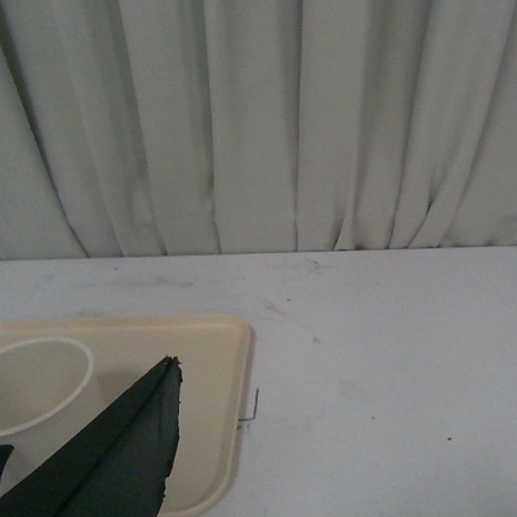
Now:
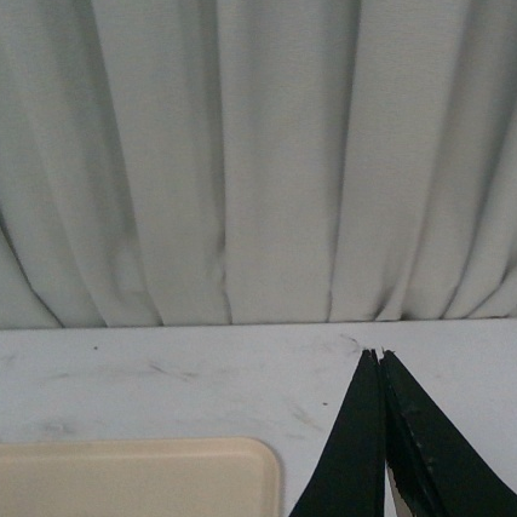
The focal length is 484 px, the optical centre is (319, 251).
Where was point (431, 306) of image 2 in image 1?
[376, 236]
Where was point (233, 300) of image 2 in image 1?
[221, 230]
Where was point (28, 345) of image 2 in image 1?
[63, 268]
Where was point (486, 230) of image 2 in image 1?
[408, 168]
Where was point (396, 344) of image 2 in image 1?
[348, 264]
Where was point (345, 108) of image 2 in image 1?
[297, 75]
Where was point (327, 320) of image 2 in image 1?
[295, 249]
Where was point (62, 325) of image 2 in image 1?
[88, 255]
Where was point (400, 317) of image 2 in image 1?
[353, 248]
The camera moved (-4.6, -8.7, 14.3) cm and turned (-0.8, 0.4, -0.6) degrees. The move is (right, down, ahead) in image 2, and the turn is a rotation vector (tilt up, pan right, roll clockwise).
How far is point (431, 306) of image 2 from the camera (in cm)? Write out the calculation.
Match in image 1: (376, 236)
Lens distortion: small
Without the rotation = (376, 236) rotated by (0.8, -0.4, 0.6) degrees = (373, 230)
Parallax in y = 230 − 306 = -76 px
Pixels from centre = 230 − 251 = -21 px
Depth = (focal length × move down − pixels from centre × move ahead) ÷ parallax = (484 × (-8.7) − (-21) × 14.3) ÷ (-76) = (-4210.8 − (-300.3)) ÷ (-76) = -3910.5 ÷ (-76) = 51.5 cm
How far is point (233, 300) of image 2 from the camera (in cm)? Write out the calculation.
Match in image 1: (221, 230)
Lens distortion: small
Without the rotation = (221, 230) rotated by (0.8, -0.4, 0.6) degrees = (218, 222)
Parallax in y = 222 − 300 = -78 px
Pixels from centre = 222 − 251 = -29 px
Depth = (focal length × move down − pixels from centre × move ahead) ÷ parallax = (484 × (-8.7) − (-29) × 14.3) ÷ (-78) = (-4210.8 − (-414.7)) ÷ (-78) = -3796.1 ÷ (-78) = 48.7 cm
